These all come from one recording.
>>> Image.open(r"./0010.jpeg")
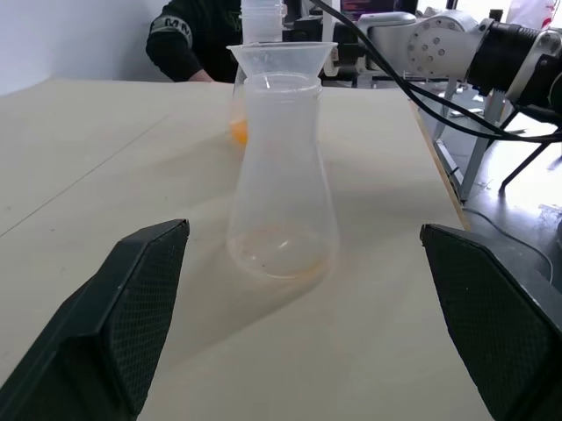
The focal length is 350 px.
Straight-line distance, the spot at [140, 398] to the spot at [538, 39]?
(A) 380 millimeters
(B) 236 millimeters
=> (A) 380 millimeters
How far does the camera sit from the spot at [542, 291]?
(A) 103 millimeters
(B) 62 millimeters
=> (B) 62 millimeters
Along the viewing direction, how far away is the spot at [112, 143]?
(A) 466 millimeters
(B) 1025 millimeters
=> (A) 466 millimeters
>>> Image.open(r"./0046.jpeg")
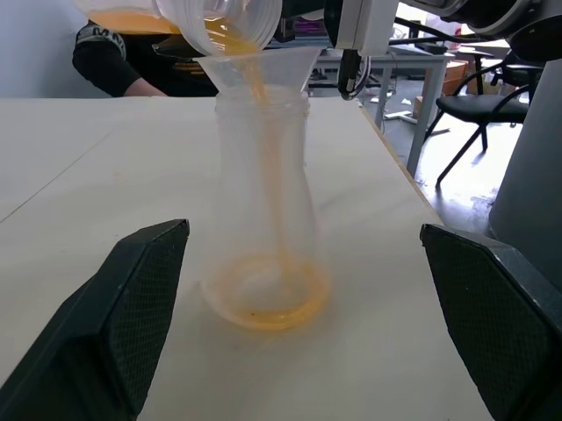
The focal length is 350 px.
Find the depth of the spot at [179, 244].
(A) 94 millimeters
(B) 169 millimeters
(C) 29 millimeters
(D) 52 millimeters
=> (A) 94 millimeters
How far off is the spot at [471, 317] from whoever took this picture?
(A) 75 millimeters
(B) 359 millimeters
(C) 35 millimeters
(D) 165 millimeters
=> (A) 75 millimeters
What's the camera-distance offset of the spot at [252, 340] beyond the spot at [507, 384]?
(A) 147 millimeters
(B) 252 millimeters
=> (A) 147 millimeters
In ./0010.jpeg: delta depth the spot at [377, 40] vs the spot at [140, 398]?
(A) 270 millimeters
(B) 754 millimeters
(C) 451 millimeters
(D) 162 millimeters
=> (A) 270 millimeters
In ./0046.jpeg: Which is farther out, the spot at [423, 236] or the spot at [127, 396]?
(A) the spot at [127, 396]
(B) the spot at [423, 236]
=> (B) the spot at [423, 236]
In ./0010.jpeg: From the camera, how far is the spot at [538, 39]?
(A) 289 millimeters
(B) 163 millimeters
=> (A) 289 millimeters
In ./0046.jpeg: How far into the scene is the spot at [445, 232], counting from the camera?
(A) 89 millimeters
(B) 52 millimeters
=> (A) 89 millimeters
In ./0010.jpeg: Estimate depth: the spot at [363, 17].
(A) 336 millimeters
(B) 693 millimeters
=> (A) 336 millimeters
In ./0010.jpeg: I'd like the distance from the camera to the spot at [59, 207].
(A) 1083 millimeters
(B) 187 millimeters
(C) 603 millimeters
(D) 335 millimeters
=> (D) 335 millimeters
